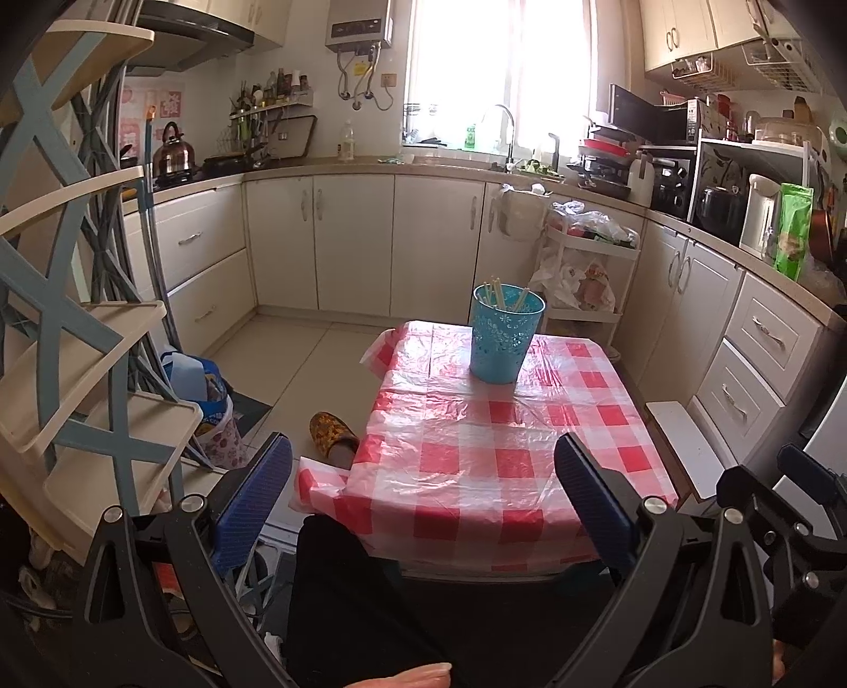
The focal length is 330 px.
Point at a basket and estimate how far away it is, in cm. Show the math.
Position in the image: (501, 342)
Opposite edges: (472, 332), (531, 340)
Size in pixels = √((531 − 472)² + (340 − 332)²) = 60 px
Actual size ≈ 10.8 cm
Depth = focal length × actual size ÷ size in pixels = 330 × 10.8 ÷ 60 = 59.4 cm
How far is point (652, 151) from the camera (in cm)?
113.2
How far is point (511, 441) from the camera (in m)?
0.482
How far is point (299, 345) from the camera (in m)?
1.424
